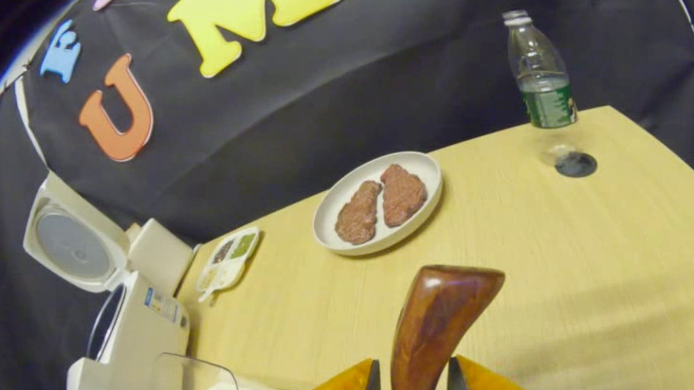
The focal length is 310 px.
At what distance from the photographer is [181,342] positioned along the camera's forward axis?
15.05 inches

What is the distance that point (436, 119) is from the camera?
0.550 meters

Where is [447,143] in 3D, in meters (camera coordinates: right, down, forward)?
(0.190, -0.120, 0.569)

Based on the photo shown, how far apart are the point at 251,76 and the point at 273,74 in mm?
51

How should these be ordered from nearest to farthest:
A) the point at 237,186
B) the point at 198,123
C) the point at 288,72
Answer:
the point at 288,72 → the point at 198,123 → the point at 237,186

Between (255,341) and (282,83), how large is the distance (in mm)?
515

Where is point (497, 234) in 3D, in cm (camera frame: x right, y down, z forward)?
(14.8, 4.1, 27.4)

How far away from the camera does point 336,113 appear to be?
58.2cm

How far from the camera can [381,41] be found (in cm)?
49.0

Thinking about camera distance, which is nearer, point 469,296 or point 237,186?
point 469,296

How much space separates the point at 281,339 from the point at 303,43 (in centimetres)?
56.1

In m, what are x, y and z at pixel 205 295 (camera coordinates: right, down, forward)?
(-0.268, 0.191, 0.487)

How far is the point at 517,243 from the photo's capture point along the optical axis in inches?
9.87

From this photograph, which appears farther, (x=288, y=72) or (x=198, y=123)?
(x=198, y=123)

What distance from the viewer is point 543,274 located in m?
0.207

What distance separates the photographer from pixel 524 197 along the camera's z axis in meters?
0.291

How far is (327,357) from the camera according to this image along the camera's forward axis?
0.868ft

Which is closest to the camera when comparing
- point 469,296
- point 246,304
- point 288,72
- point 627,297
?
point 469,296

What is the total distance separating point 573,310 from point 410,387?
0.160m

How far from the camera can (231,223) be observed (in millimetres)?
775

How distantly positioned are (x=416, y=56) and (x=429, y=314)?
529 mm

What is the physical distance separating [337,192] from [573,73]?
1.699ft

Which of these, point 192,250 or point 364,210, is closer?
point 364,210
